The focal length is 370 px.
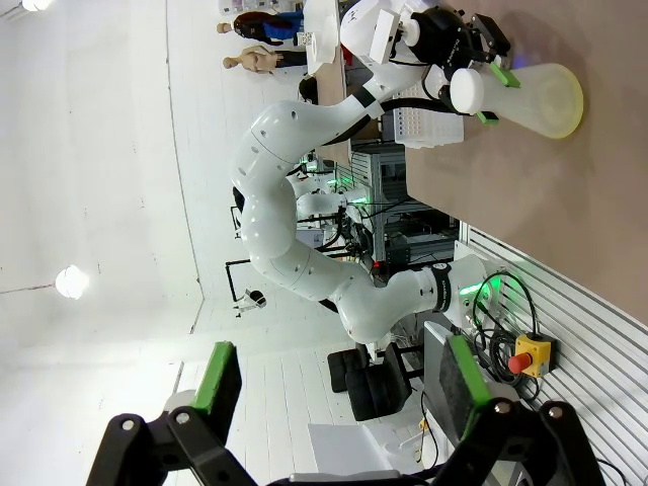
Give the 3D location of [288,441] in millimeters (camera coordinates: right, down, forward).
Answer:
(-265, 1416, 2395)

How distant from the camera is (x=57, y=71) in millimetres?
3067

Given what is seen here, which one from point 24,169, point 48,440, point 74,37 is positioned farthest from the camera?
point 24,169

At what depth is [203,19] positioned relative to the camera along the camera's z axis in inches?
132.17

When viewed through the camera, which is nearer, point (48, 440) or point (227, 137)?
point (48, 440)

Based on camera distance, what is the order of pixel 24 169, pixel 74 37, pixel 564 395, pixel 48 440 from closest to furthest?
pixel 564 395
pixel 48 440
pixel 74 37
pixel 24 169

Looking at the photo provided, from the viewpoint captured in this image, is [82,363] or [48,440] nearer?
[48,440]

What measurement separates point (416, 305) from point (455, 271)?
0.136 m

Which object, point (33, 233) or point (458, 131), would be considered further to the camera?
point (33, 233)

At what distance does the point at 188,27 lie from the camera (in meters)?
3.347

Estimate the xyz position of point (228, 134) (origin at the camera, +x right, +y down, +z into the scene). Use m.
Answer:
(-1.061, -1.241, 3.820)

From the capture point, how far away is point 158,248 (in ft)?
13.003

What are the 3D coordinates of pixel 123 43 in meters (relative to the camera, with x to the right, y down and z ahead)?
(-2.251, -2.275, 3.207)

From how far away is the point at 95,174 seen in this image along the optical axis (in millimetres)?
3552

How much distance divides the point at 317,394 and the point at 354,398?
0.437 meters

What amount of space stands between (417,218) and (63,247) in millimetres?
4000

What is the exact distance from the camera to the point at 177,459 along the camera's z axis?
89 mm

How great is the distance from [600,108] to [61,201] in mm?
4698

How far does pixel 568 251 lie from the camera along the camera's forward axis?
436mm

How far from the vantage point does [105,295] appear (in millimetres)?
3934

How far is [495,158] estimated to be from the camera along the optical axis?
0.587 metres

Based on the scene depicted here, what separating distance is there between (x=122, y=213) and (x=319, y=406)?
299.6 centimetres

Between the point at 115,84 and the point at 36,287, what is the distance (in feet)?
8.914
